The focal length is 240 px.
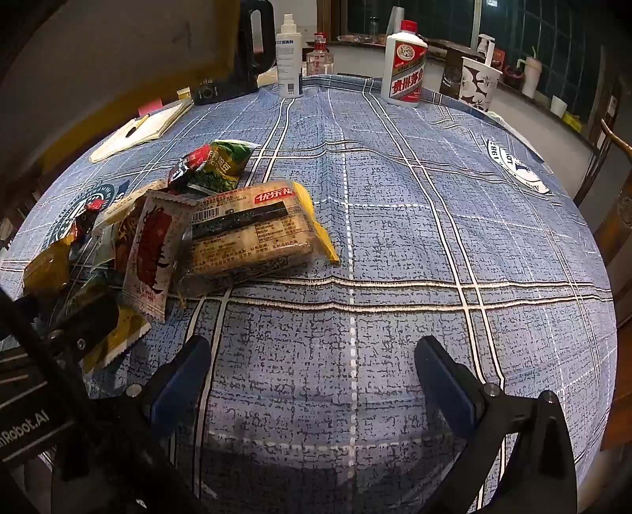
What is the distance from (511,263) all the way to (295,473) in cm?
19.9

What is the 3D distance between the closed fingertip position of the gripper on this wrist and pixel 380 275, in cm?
5.0

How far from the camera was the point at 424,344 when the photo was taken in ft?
0.32

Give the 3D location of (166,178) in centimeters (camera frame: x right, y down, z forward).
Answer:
(-15.4, -9.2, 20.8)

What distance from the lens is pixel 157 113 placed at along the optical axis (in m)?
0.40

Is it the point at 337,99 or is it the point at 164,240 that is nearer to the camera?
the point at 164,240

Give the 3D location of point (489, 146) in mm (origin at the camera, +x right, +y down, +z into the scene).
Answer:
(283, -194, 278)

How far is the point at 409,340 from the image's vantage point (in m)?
0.11

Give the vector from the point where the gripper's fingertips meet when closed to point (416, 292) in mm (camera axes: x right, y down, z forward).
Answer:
(58, -22, 0)

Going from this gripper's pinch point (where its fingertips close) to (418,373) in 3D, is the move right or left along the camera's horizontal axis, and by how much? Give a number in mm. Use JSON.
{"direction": "right", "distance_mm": 49}

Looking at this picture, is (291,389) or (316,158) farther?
(316,158)

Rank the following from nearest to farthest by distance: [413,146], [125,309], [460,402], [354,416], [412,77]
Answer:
[460,402] → [354,416] → [125,309] → [413,146] → [412,77]

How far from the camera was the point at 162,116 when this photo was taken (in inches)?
13.87

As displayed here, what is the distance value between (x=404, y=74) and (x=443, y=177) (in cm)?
27.0

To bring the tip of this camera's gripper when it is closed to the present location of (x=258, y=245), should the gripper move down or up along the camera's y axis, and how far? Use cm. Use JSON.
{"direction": "up", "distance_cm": 4.8}

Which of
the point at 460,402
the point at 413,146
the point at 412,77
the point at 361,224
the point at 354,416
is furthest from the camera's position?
the point at 412,77

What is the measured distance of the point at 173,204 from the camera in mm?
117

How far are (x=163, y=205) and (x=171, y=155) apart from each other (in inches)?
7.37

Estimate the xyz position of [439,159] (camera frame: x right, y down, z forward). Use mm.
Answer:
(144, -122, 230)

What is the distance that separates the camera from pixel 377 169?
19.7 centimetres

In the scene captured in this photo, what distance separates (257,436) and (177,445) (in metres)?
0.04

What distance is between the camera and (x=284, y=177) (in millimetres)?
196

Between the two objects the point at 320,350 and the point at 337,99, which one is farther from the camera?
the point at 337,99

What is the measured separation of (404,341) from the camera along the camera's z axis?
113mm

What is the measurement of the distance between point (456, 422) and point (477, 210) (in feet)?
0.61

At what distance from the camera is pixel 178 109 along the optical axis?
13.18 inches

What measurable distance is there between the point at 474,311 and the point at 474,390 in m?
0.08
